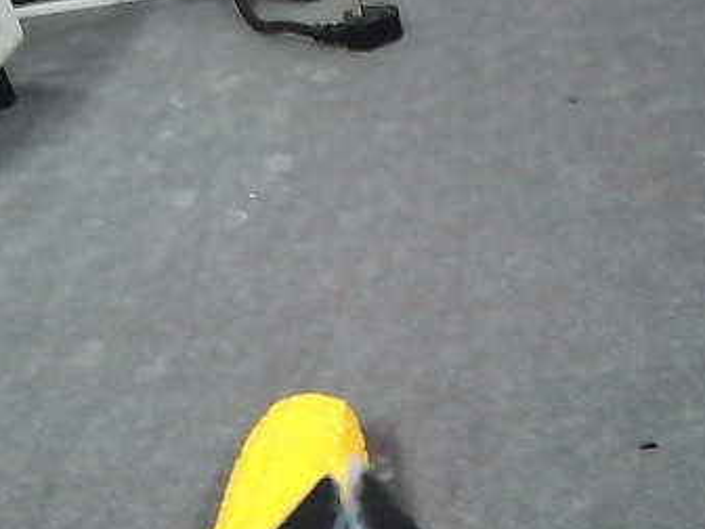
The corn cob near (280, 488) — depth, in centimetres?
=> approx. 23.4 centimetres
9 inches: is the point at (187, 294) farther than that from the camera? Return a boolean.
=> true
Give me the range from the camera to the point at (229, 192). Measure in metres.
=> approx. 0.463 metres
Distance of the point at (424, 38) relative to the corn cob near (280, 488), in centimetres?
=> approx. 41.0 centimetres
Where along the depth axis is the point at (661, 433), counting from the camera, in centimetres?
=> approx. 28.5 centimetres
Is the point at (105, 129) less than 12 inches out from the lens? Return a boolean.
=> false
